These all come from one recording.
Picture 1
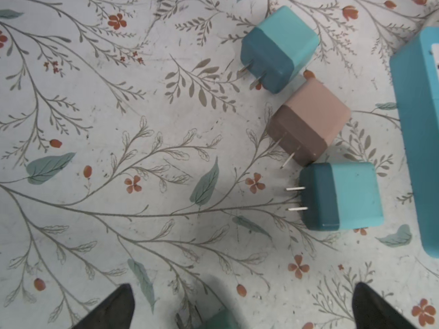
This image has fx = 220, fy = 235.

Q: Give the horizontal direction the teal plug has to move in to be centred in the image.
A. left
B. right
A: A. left
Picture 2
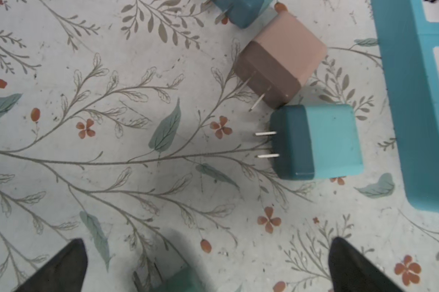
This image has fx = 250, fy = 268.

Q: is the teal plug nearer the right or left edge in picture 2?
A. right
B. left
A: A. right
